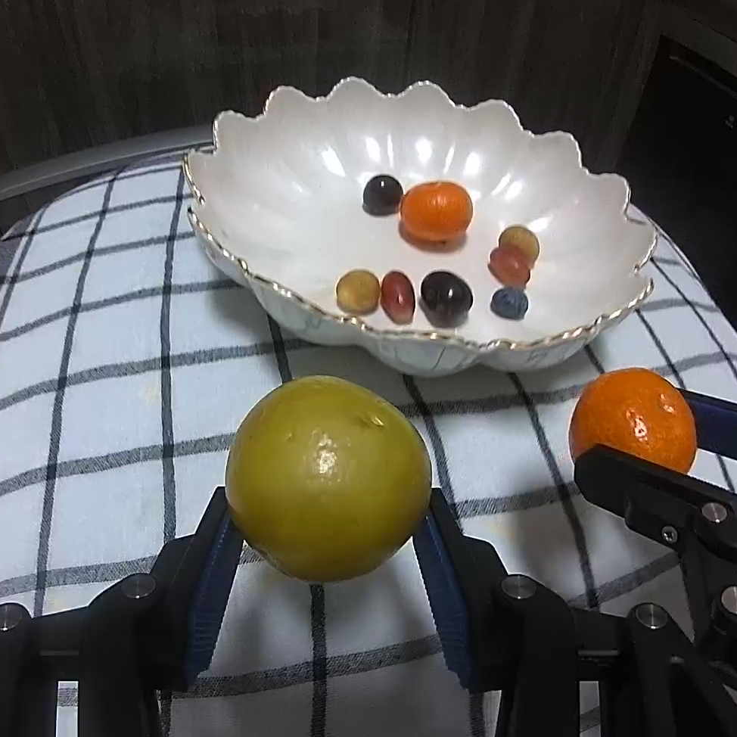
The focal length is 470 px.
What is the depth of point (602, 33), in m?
0.45
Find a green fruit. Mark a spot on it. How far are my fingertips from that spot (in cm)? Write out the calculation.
Where the fingertips would meet: pixel (326, 503), depth: about 13.1 cm
Green fruit: pixel (326, 476), depth: about 9.1 cm
Ahead = object depth - fingertip depth = 9.1 - 13.1 = -4.0 cm
Right of the fingertips: about 0.0 cm
Down from the fingertips: about -1.6 cm
Distance = sqrt(ahead^2 + right^2 + down^2) = sqrt((-4.0)^2 + 0.0^2 + (-1.6)^2) = 4.3 cm
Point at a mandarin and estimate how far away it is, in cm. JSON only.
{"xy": [633, 411], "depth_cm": 11.6}
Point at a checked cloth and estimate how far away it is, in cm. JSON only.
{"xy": [104, 370], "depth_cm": 22.9}
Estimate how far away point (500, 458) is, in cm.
21.0
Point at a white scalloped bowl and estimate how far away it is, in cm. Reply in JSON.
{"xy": [280, 220], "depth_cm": 29.3}
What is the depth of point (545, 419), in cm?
22.3
